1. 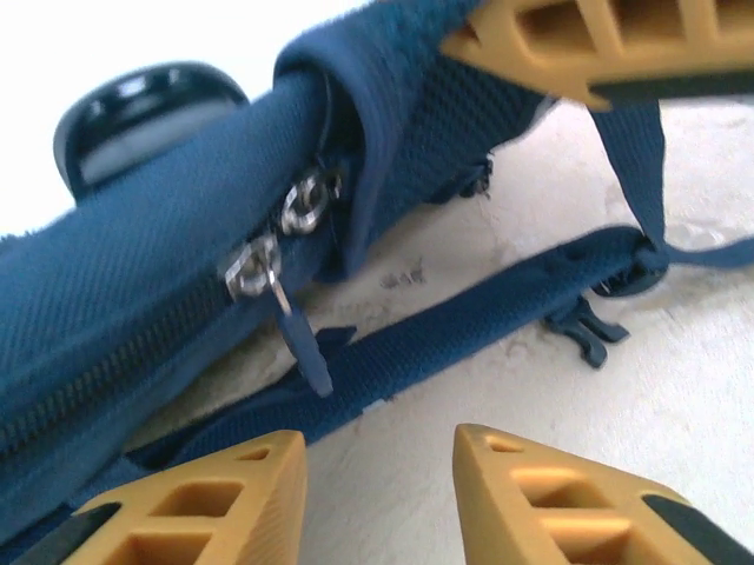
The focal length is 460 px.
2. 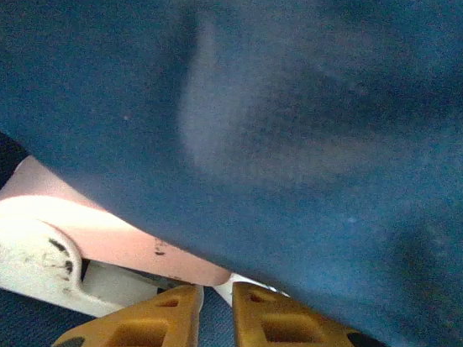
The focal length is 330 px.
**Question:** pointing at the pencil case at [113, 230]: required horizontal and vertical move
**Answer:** 3.0 cm to the left, 1.8 cm up

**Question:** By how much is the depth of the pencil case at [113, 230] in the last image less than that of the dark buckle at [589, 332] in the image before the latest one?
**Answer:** 15.3 cm

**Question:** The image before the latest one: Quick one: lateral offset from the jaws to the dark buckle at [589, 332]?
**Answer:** 11.2 cm to the right

